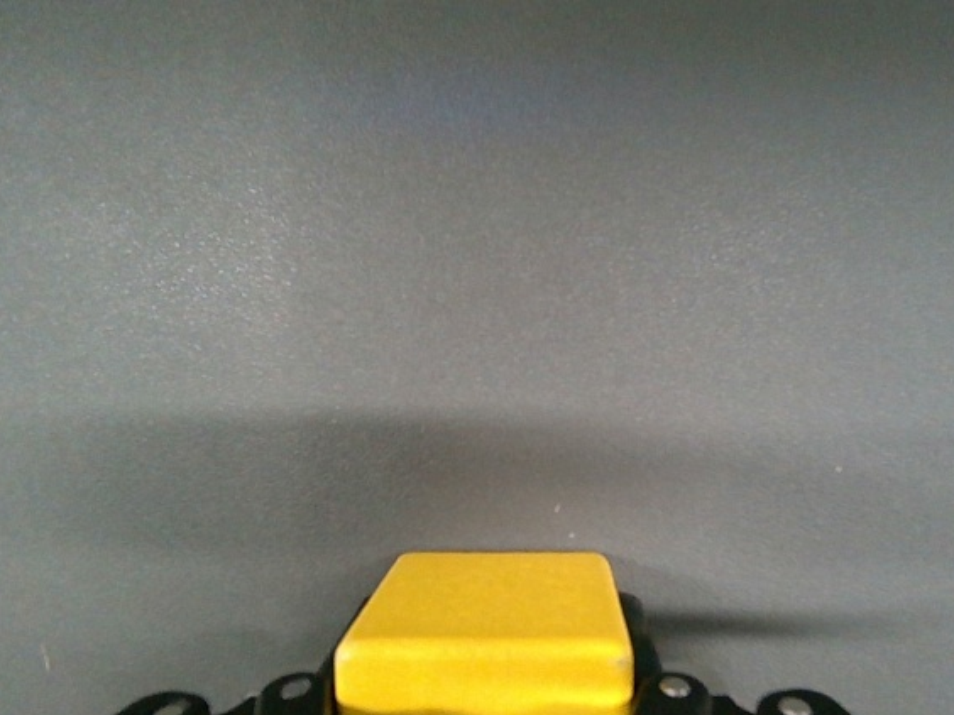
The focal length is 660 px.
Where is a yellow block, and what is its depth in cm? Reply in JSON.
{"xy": [482, 666], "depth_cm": 10.6}
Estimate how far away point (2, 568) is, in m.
0.157
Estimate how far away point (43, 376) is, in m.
0.153
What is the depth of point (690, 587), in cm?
15.4
